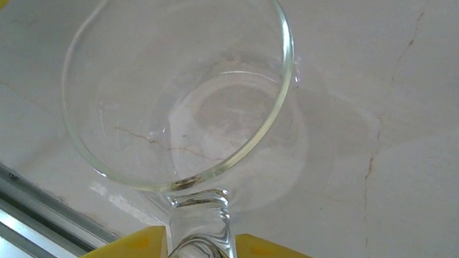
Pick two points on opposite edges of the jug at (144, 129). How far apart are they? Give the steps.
Real span ≈ 13.8 cm
Edges: (62, 111), (250, 152)
Span in the image = √((250 − 62)² + (152 − 111)²) = 192 px
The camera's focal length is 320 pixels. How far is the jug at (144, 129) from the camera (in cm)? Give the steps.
Distance = focal length × real span ÷ span in the image = 320 × 13.8 ÷ 192 = 23.0 cm
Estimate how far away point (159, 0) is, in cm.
22.0
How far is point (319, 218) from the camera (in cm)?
18.9
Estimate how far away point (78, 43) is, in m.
0.232
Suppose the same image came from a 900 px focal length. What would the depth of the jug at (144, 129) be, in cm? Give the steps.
Distance = focal length × real span ÷ span in the image = 900 × 13.8 ÷ 192 = 64.7 cm
